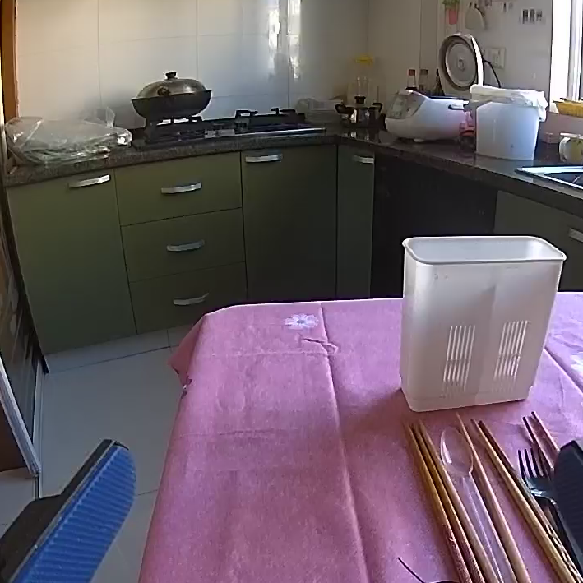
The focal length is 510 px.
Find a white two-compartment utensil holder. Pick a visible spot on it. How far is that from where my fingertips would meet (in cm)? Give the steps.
Where the fingertips would meet: at (341, 438), depth: about 13.1 cm
White two-compartment utensil holder: at (477, 296), depth: about 42.5 cm
Ahead = object depth - fingertip depth = 42.5 - 13.1 = 29.4 cm
Right of the fingertips: about 11.6 cm
Down from the fingertips: about -4.3 cm
Total distance = sqrt(ahead^2 + right^2 + down^2) = sqrt(29.4^2 + 11.6^2 + (-4.3)^2) = 31.9 cm
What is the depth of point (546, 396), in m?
0.496
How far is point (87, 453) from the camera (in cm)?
137.7
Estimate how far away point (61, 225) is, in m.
1.560
